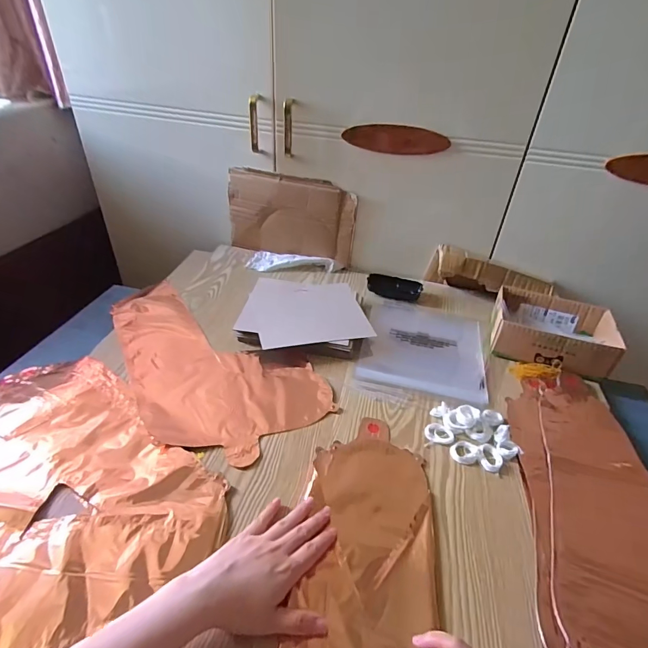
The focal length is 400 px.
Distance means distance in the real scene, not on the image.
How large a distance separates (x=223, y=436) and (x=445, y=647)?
0.327 m

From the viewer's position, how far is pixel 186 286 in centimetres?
82.0

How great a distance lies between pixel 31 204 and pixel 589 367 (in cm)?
134.9

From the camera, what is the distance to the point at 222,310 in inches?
29.66

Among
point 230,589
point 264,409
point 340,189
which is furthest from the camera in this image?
point 340,189

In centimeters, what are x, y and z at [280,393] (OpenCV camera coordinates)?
(-6.4, 10.3, 59.4)

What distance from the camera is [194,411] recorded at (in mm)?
556

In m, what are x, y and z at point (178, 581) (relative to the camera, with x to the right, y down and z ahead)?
(-0.123, 0.217, 0.338)

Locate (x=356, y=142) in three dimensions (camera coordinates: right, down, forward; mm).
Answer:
(63, -351, 774)

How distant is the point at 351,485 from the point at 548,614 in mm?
222

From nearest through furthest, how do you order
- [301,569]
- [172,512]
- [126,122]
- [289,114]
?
[301,569], [172,512], [289,114], [126,122]

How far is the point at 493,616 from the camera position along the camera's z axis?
0.384 metres

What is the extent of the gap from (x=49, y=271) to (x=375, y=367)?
905mm

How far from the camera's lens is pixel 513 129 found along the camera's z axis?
704 millimetres

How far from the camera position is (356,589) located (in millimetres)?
391

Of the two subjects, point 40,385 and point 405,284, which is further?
point 405,284

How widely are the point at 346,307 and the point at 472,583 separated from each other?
0.455 meters

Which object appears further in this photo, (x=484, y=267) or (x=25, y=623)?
(x=484, y=267)

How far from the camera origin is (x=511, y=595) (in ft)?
1.305

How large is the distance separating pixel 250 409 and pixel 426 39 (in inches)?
25.88

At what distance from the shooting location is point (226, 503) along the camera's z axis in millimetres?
451

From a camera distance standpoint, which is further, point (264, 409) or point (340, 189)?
point (340, 189)

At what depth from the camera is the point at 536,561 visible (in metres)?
0.423
